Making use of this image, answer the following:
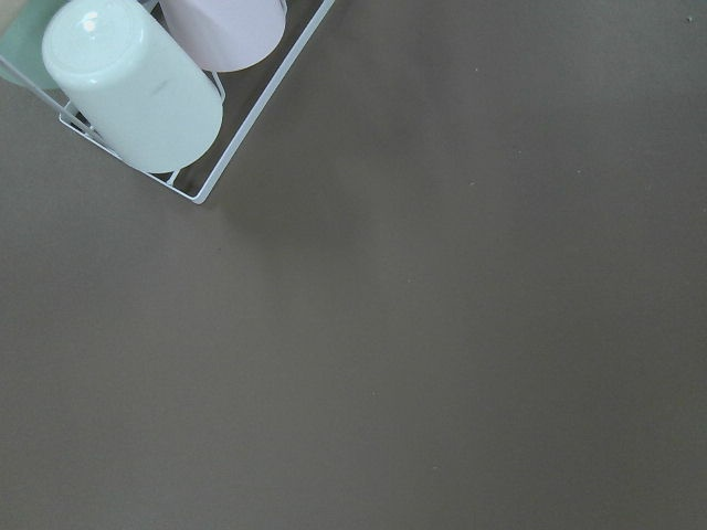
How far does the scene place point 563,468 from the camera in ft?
1.230

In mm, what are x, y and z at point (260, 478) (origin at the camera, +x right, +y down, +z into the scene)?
(-69, 155, 378)

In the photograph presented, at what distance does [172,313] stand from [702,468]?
410 mm

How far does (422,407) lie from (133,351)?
0.733 ft

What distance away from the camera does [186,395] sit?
1.270 ft

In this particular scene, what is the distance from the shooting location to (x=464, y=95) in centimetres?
41.4

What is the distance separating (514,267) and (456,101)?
0.464 feet

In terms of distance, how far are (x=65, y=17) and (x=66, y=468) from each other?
0.311m

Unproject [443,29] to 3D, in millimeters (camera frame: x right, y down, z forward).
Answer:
(73, -196, 422)

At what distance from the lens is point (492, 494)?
1.225 feet

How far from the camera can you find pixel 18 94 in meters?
0.422

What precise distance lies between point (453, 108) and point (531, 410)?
24.1 cm

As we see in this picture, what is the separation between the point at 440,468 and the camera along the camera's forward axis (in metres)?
0.377

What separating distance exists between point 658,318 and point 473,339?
0.141m

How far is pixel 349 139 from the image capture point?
0.411 metres

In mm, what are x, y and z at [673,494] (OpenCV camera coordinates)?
(232, 164, 371)

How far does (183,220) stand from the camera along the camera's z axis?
1.329ft

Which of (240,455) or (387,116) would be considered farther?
(387,116)

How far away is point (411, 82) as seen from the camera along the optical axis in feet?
1.367

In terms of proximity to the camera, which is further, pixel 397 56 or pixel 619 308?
pixel 397 56

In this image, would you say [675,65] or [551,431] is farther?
[675,65]
